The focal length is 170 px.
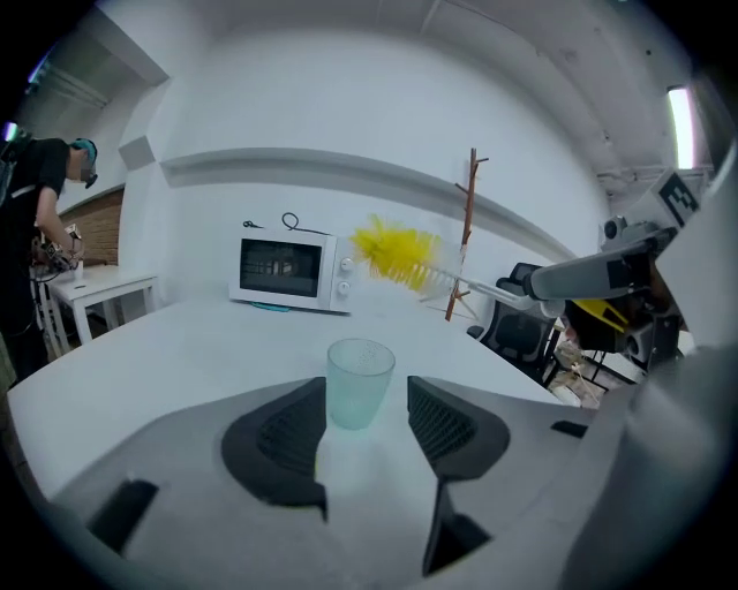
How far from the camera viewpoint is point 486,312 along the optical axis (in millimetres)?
1223

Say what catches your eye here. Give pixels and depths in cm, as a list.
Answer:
- cup (358, 383): 15.3 cm

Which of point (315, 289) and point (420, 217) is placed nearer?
point (315, 289)

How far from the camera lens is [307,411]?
0.282ft

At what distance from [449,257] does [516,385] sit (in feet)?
1.20

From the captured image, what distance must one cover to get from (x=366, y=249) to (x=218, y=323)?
43.1 centimetres

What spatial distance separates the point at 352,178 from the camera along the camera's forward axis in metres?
0.91

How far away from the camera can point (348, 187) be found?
3.008 ft

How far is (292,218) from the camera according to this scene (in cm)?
89.5

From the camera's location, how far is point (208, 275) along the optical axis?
854mm

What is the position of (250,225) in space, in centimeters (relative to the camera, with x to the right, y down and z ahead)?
(-41.9, -23.9, 52.4)

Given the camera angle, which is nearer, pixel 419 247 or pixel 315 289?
pixel 419 247

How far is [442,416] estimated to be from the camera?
77mm

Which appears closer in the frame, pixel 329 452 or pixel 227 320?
pixel 329 452

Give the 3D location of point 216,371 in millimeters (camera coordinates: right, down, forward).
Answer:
(-242, 125, 209)

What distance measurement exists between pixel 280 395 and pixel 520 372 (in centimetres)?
50.2

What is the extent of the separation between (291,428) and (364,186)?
1107mm

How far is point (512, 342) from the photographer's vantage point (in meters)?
1.03
